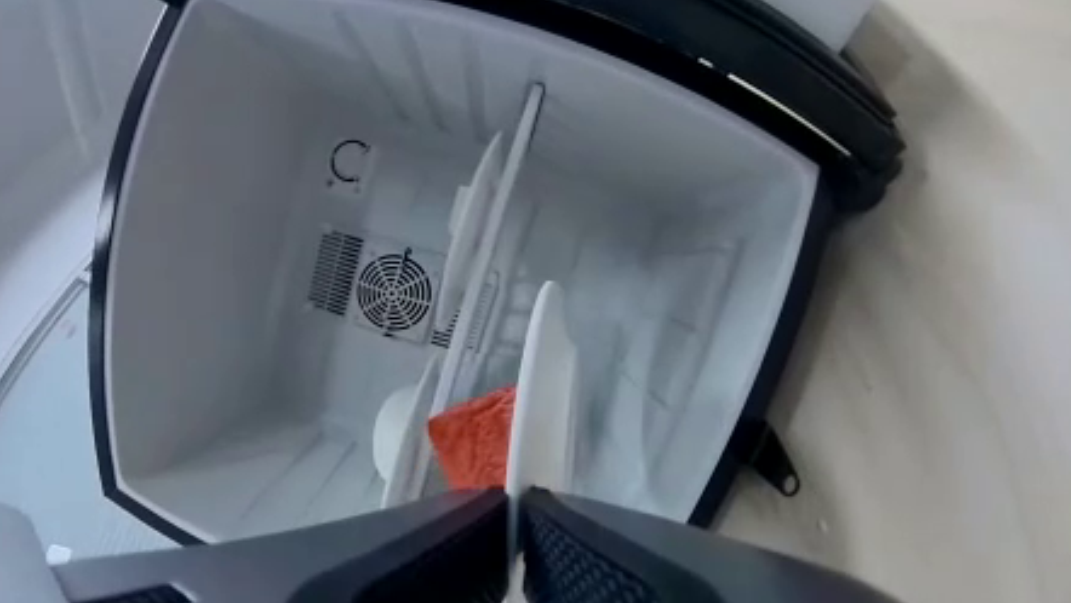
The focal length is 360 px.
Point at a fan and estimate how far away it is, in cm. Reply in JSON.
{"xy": [393, 289], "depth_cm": 37.2}
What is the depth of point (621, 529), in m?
0.080
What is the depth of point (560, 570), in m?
0.084
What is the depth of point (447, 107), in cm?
27.6
